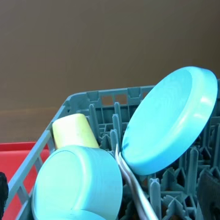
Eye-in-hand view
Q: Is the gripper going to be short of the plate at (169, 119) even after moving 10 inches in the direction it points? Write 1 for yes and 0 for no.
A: 0
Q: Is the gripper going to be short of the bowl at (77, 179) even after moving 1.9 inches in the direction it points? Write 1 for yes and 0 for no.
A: 1
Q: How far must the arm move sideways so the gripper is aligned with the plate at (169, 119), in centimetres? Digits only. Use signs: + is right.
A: +8.1
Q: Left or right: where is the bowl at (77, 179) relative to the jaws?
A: left
